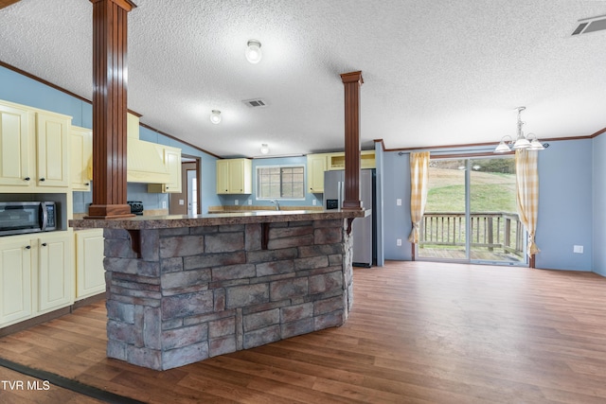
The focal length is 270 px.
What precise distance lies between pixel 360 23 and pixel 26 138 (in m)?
3.11

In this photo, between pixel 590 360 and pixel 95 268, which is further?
pixel 95 268

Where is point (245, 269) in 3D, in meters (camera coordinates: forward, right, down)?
(2.04, -0.44, 0.51)

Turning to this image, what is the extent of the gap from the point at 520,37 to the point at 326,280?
2503mm

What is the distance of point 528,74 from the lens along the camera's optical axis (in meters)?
2.57

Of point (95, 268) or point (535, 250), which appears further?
point (535, 250)

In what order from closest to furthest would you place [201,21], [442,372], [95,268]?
[442,372] < [201,21] < [95,268]

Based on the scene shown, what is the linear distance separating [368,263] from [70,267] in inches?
156

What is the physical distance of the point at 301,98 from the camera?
11.0ft

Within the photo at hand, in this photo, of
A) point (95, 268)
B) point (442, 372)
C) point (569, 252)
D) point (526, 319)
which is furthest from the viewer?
point (569, 252)

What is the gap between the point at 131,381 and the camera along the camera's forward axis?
5.54 ft

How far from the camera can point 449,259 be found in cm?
486

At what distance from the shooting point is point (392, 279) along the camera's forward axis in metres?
3.83

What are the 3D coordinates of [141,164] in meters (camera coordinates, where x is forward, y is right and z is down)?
(3.65, -2.20, -0.52)

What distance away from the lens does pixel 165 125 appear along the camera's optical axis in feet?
14.3

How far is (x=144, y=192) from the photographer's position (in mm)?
4297

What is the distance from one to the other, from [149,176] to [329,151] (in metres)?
3.22

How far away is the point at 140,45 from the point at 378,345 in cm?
334

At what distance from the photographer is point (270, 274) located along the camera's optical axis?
2.14 m

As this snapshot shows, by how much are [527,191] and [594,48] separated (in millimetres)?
2694

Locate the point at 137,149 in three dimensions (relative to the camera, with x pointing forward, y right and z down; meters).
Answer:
(3.69, -2.27, -0.73)

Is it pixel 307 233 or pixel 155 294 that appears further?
pixel 307 233

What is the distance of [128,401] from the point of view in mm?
1511
